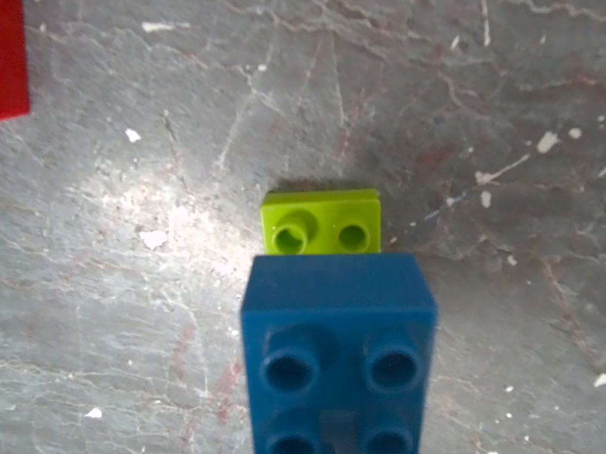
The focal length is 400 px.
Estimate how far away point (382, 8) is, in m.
0.095
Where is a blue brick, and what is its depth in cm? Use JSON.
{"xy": [340, 316], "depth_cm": 6.5}
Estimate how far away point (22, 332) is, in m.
0.131
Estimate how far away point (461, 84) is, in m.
0.102
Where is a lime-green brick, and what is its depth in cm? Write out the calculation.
Position in the image: (312, 222)
Edge pixels: (262, 225), (380, 220)
Size in pixels = √((380 - 262)² + (225 - 220)²) = 118 px
Real size ≈ 3.1 cm
Depth = focal length × real size / size in pixels = 400 × 3.1 / 118 = 10.5 cm
